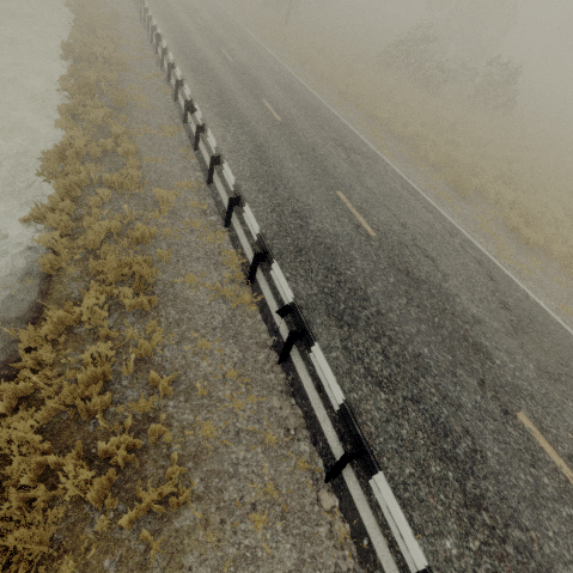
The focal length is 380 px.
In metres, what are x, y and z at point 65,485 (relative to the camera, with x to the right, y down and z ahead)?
(-2.54, 2.26, 4.38)

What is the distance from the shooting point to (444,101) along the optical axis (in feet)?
81.1

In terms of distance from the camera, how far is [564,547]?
562 cm

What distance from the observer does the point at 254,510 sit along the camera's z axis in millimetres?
5156

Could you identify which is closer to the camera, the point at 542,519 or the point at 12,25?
the point at 542,519

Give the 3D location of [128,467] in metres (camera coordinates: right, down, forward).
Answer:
(-2.11, 2.39, 5.11)

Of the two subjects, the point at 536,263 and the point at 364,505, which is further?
the point at 536,263

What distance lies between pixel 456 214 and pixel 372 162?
3556 millimetres

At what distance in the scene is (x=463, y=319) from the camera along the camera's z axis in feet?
28.5

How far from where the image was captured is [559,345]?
9.03 meters

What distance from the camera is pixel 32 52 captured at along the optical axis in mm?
16135

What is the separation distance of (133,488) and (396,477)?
3.66 metres

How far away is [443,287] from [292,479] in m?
5.98

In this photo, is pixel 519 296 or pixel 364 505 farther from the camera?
pixel 519 296

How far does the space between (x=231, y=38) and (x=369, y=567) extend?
26740mm

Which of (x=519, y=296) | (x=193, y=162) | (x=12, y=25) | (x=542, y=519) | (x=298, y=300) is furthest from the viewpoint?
(x=12, y=25)

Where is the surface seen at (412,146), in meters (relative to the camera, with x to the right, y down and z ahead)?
(5.63, -6.35, 17.24)

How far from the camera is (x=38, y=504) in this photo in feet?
15.0

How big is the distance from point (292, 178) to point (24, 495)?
9.70 m

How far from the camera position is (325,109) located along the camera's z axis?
17658mm

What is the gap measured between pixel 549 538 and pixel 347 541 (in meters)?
2.93

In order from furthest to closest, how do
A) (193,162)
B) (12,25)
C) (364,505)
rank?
1. (12,25)
2. (193,162)
3. (364,505)
